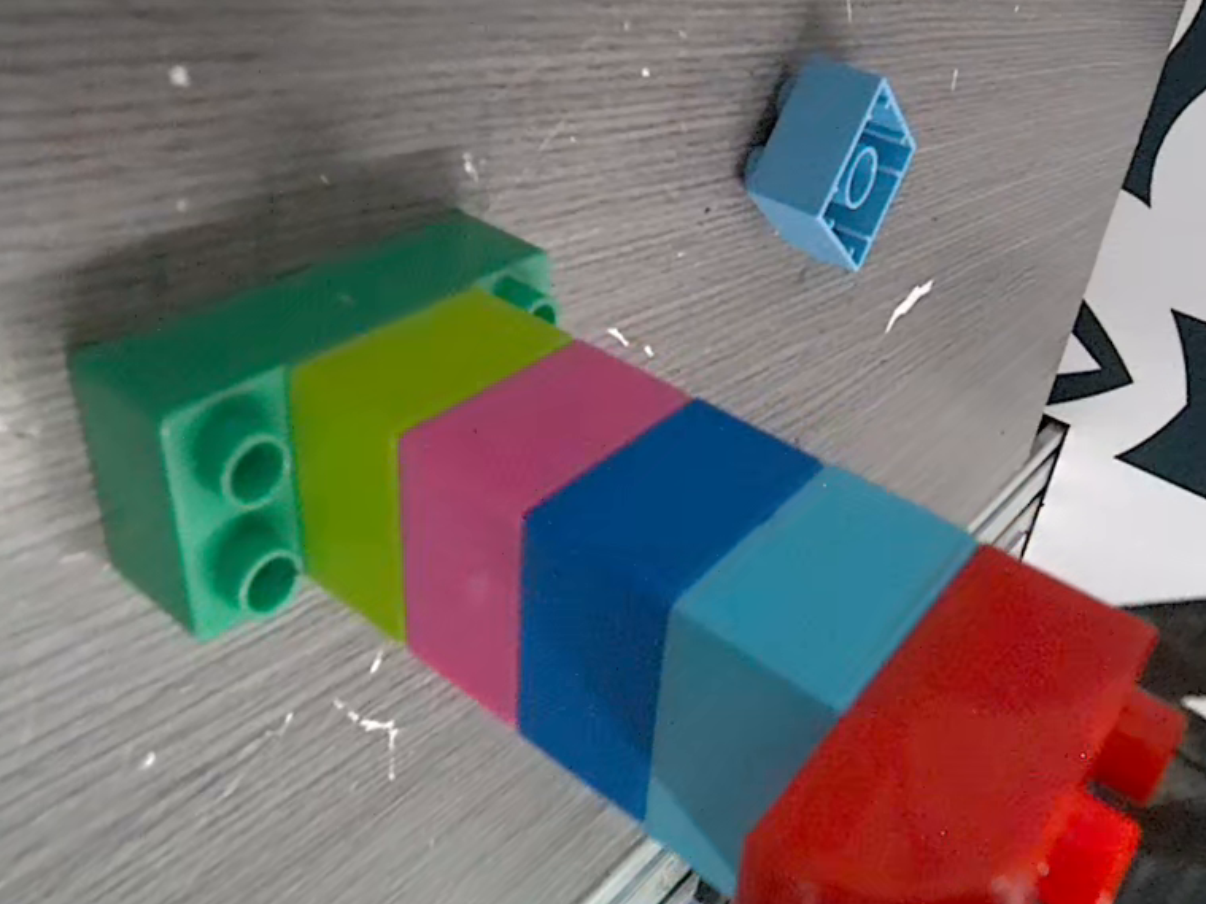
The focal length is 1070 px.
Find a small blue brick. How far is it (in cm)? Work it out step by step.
Position in the image: (630, 533)
Opposite edges: (543, 750), (716, 408)
Span in the image = sqrt((716 - 543)**2 + (750 - 408)**2) = 383 px
Physical span ~ 4.0 cm
Depth = focal length * physical span / span in the image = 1070 * 4.0 / 383 = 11.2 cm
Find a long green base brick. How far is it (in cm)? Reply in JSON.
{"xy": [185, 386], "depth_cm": 12.1}
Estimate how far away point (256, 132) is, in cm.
13.3
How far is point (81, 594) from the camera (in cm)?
13.7
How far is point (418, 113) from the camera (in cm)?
15.4
